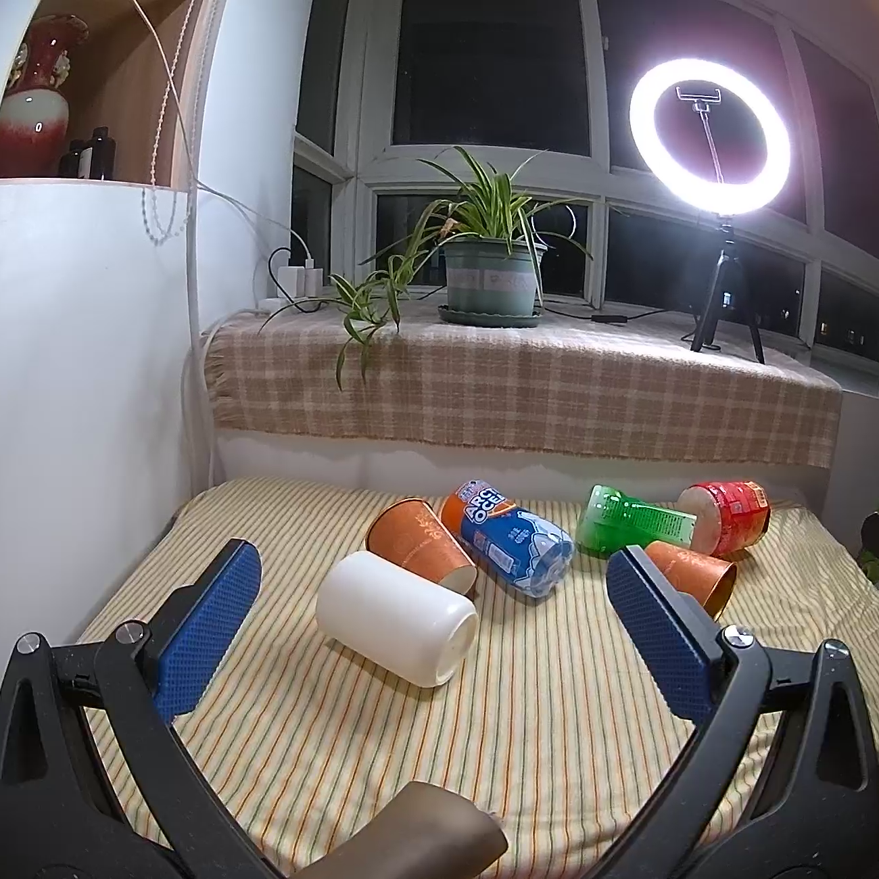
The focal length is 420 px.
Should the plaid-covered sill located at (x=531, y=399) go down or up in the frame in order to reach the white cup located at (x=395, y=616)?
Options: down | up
down
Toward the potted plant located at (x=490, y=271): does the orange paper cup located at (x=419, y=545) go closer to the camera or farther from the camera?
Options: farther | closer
farther
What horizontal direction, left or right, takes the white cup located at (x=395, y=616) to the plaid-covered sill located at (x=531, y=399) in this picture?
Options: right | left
right
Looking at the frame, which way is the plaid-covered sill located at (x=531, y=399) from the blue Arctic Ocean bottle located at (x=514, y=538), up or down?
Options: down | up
up
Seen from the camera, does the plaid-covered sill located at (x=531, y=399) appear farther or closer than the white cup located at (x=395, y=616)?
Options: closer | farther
farther
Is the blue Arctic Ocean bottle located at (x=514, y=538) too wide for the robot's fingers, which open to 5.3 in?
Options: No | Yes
No
